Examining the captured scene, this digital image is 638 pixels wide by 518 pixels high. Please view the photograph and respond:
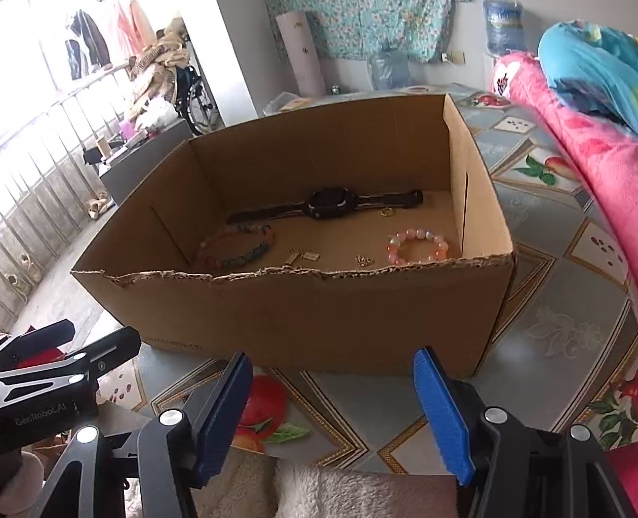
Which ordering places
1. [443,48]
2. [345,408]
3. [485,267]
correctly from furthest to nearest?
1. [443,48]
2. [345,408]
3. [485,267]

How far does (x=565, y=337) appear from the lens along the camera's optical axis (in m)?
0.161

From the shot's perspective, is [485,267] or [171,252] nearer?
[485,267]

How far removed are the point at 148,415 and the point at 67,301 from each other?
1645 millimetres

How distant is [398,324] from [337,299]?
33mm

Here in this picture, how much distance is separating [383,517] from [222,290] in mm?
167

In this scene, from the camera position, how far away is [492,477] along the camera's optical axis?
0.046 m

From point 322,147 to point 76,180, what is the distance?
2.563 metres

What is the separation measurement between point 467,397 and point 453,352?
0.082m

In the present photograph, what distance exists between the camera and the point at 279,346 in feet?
0.611

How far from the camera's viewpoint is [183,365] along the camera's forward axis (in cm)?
24.4

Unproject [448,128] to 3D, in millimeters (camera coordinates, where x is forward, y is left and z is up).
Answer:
(255, -119, 124)

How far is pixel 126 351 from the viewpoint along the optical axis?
0.480 ft

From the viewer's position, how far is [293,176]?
1.143 feet

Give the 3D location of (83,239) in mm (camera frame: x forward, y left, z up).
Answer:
(1791, 1716, 178)

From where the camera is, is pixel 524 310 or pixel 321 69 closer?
pixel 524 310

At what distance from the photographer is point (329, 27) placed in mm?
1722

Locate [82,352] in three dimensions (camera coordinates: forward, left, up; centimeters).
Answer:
(11.9, 12.1, -4.5)

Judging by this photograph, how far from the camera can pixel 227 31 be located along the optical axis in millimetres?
1423

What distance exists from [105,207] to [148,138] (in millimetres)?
994

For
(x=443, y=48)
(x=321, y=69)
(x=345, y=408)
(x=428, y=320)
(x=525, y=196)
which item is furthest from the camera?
(x=321, y=69)

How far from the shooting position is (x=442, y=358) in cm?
16.1

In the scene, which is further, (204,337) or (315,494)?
(204,337)
